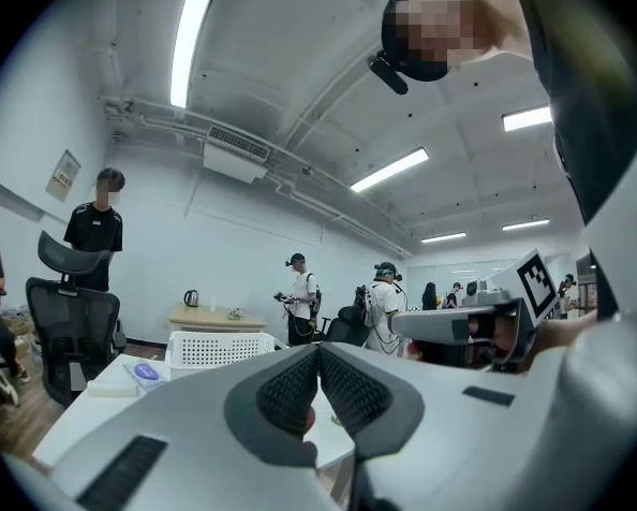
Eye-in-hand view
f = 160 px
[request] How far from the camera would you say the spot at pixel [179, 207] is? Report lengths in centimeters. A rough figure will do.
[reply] The camera is 210 centimeters from the spot at pixel [179, 207].
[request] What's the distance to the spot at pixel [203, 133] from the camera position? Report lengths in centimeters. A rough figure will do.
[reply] Looks like 184 centimeters.
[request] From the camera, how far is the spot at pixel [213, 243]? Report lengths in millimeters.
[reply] Around 2413 millimeters.
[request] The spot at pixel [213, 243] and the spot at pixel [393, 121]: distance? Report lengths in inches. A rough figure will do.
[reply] Somewhere around 137 inches.
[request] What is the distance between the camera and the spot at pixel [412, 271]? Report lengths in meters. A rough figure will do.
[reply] Close to 5.47 meters.
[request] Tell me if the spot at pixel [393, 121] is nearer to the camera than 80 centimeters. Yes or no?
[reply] no
